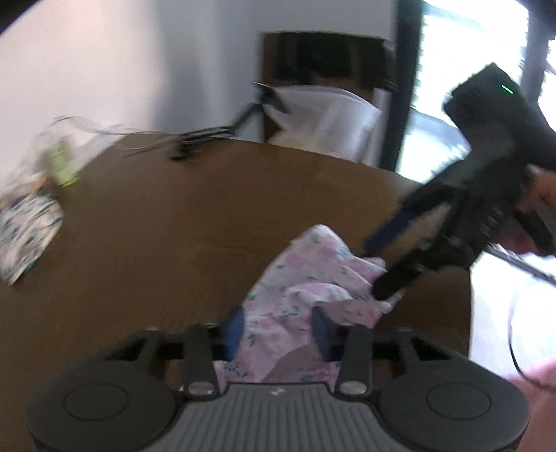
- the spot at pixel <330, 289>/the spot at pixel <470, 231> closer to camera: the spot at pixel <470, 231>
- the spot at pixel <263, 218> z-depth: 28.9 centimeters
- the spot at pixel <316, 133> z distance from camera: 62.9 centimeters
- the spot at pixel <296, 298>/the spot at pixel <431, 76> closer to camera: the spot at pixel <296, 298>
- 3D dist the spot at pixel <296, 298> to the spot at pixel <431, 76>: 284.3 centimeters
